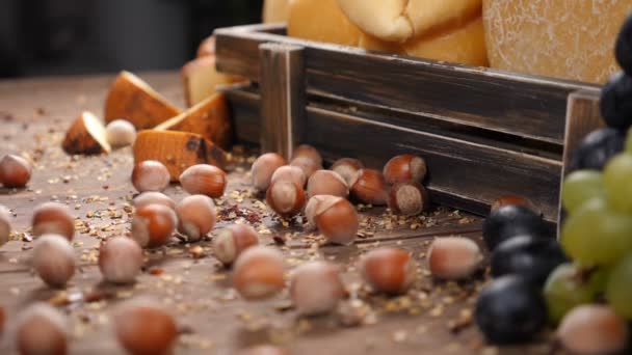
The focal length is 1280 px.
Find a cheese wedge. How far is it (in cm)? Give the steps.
Location: (177, 151)
Endpoints: (134, 144), (227, 157)
Size in the image = √((227 - 134)² + (157 - 144)²) = 94 px
Actual size ≈ 4.2 cm
Depth = focal length × actual size / size in the image = 1280 × 4.2 / 94 = 57.2 cm
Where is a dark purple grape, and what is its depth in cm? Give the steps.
Location: (527, 258)
Endpoints: (492, 260), (565, 256)
Size in the image = √((565 - 492)² + (260 - 256)²) = 73 px
Actual size ≈ 2.4 cm
Depth = focal length × actual size / size in the image = 1280 × 2.4 / 73 = 42.1 cm
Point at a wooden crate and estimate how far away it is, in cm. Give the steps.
Location: (409, 115)
Endpoints: (218, 69), (568, 149)
Size in the image = √((568 - 218)² + (149 - 69)²) = 359 px
Actual size ≈ 14.9 cm
Depth = focal length × actual size / size in the image = 1280 × 14.9 / 359 = 53.1 cm
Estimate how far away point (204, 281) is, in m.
0.449
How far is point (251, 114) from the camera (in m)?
0.634
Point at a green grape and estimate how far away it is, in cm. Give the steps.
Location: (568, 291)
Endpoints: (549, 319), (590, 275)
Size in the image = √((590 - 549)² + (319 - 275)²) = 60 px
Actual size ≈ 1.9 cm
Depth = focal length × actual size / size in the image = 1280 × 1.9 / 60 = 40.5 cm
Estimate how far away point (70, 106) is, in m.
0.734
